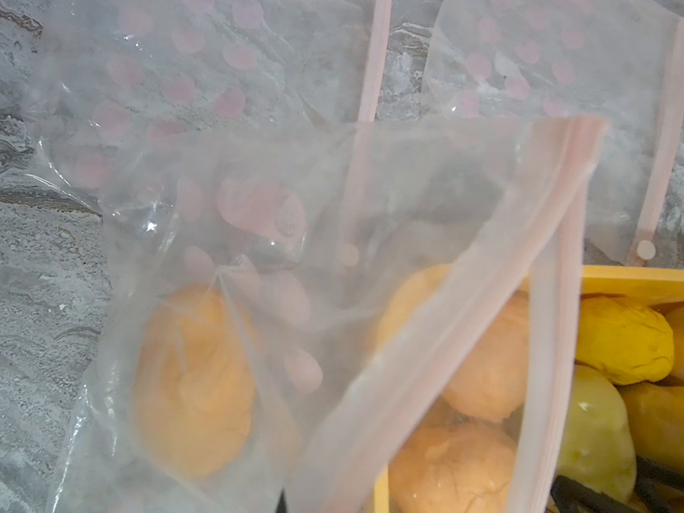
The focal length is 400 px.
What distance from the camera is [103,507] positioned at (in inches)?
9.01

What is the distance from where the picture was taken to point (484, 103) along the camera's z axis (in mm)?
353

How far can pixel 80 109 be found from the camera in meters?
0.267

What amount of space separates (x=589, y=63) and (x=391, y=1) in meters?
0.192

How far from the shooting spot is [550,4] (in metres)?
0.392

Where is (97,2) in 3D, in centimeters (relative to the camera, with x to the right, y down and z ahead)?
(-18.4, -17.8, 28.4)

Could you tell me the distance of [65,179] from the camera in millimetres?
257

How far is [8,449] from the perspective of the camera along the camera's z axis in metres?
0.221

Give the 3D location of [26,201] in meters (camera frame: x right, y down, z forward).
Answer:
(-0.211, -0.034, 0.248)

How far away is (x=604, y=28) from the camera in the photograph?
15.81 inches

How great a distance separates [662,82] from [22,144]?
539 mm

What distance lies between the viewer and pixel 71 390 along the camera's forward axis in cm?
23.6

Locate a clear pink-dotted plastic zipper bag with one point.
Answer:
[302,194]

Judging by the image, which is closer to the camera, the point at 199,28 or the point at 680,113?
the point at 199,28

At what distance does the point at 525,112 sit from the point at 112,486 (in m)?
0.411

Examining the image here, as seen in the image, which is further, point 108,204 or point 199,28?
point 199,28

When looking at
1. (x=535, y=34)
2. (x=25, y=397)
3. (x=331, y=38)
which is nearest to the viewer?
(x=25, y=397)

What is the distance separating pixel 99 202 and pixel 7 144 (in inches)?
2.79
